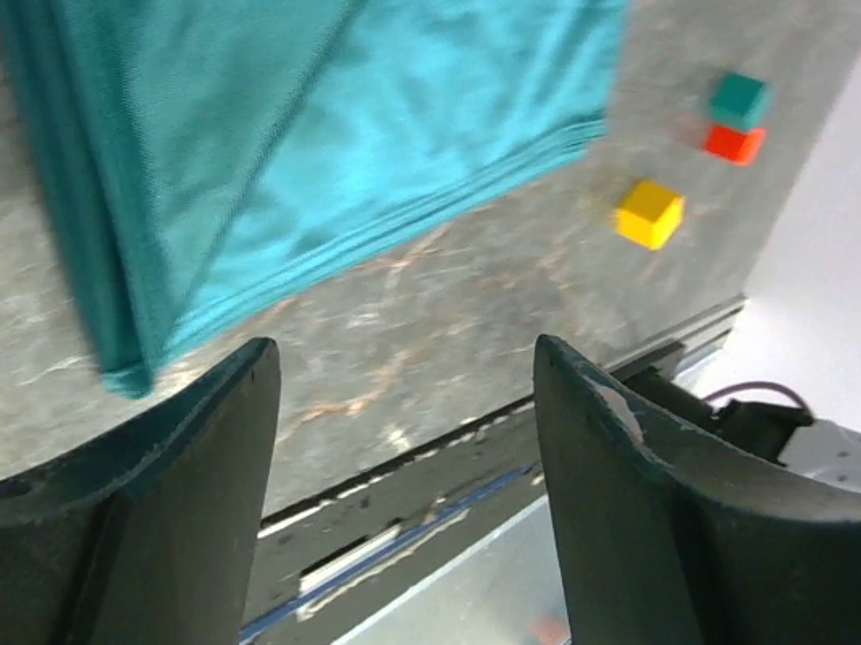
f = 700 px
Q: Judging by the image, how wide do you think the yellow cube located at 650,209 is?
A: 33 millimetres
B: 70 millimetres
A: A
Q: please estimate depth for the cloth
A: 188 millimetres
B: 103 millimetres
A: A
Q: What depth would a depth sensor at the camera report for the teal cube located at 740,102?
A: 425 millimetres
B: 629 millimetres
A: A
